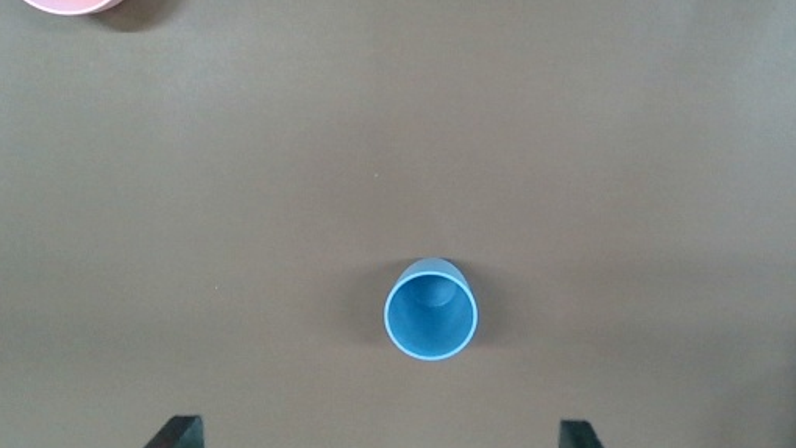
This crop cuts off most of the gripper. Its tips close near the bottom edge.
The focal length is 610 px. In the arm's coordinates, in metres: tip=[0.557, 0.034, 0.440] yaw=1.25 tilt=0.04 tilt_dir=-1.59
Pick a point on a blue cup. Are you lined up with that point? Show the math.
Blue cup: at (431, 309)
Where the gripper would land: (429, 217)
Gap right in the picture: about 0.001 m
Gap up in the picture: about -0.090 m
Picture right, in the arm's axes = (cos(yaw), sin(yaw)) = (cos(1.25), sin(1.25)) = (0.315, 0.949)
Picture up, in the arm's axes = (-sin(yaw), cos(yaw)) = (-0.949, 0.315)
Move = gap right * picture right + gap up * picture up = 0.001 * (0.315, 0.949) + (-0.090) * (-0.949, 0.315) = (0.086, -0.027) m
Goal = tip + move = (0.557, 0.034) + (0.086, -0.027) = (0.643, 0.007) m
Length of the move = sqrt(0.086^2 + (-0.027)^2) = 0.090 m
Lined up (within 0.02 m)? 0.090 >= 0.02, so no
